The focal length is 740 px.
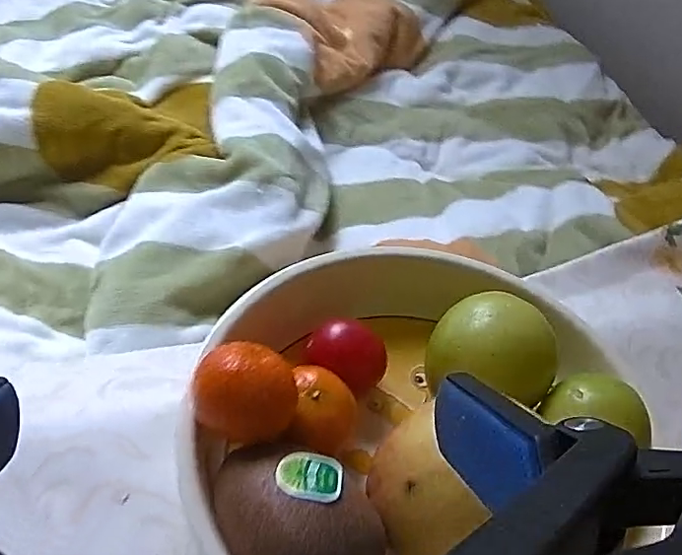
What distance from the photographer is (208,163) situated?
1.841 feet

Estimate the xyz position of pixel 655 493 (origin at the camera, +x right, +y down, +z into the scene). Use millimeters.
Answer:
(46, 31, 97)

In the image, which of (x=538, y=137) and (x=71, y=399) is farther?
(x=538, y=137)

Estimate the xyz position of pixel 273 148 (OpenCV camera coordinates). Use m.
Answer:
(-0.054, -0.104, 0.588)

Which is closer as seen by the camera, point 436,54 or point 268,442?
point 268,442

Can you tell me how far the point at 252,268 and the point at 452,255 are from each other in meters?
0.218

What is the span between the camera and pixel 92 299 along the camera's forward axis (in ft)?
1.670

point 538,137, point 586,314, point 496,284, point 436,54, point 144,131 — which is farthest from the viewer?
point 436,54

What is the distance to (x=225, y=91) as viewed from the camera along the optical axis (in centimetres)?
65.8

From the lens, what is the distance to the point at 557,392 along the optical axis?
0.896ft

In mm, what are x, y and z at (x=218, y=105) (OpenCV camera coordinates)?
(-109, -154, 644)

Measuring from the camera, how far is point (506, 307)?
28.3cm

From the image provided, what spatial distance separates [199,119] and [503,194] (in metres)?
0.295

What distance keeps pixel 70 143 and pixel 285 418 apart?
17.15 inches

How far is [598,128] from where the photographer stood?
85.1cm

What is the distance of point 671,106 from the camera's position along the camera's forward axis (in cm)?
103.2

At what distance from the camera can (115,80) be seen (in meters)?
0.721

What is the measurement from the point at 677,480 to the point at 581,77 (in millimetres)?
892

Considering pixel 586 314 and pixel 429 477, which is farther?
pixel 586 314

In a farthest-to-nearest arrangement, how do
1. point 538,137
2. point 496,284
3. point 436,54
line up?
1. point 436,54
2. point 538,137
3. point 496,284

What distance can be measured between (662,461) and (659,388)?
27.4 centimetres

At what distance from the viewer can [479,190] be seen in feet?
2.296

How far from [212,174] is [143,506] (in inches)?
13.71
